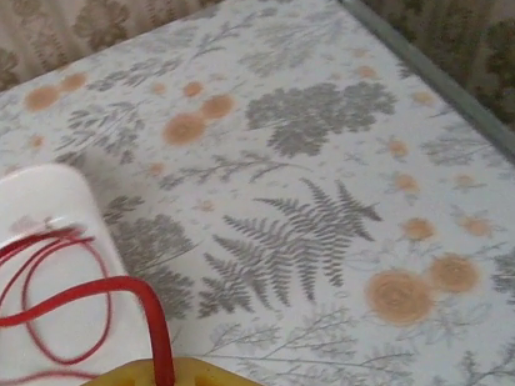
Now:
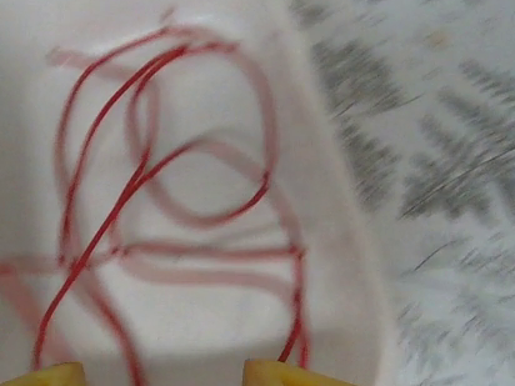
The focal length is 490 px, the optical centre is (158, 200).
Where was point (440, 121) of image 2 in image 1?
[215, 254]
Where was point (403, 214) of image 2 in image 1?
[200, 315]
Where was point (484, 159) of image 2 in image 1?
[243, 271]
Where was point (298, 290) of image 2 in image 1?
hidden
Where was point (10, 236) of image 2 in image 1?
out of view
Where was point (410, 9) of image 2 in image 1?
[191, 190]
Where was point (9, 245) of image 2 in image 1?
out of view
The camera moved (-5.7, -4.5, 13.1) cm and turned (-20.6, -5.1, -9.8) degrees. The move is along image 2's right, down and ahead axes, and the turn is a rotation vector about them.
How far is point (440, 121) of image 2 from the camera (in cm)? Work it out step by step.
Match in image 1: (215, 254)
Lens distortion: small
With the camera's turn undone = (215, 254) rotated by (20.6, 5.1, 9.8) degrees = (267, 89)
Shift in x = 267 - 440 = -173 px
Pixels from centre = 267 - 158 = 109 px
Depth = (focal length · move right - pixels from centre · move ahead) / shift = (490 · (-5.7) - 109 · 13.1) / (-173) = (-2793 - 1427.9) / (-173) = -4220.9 / (-173) = 24.4 cm
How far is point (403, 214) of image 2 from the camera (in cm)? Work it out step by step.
Match in image 1: (200, 315)
Lens distortion: small
With the camera's turn undone = (200, 315) rotated by (20.6, 5.1, 9.8) degrees = (238, 147)
Shift in x = 238 - 403 = -165 px
Pixels from centre = 238 - 158 = 80 px
Depth = (focal length · move right - pixels from centre · move ahead) / shift = (490 · (-5.7) - 80 · 13.1) / (-165) = (-2793 - 1048) / (-165) = -3841 / (-165) = 23.3 cm
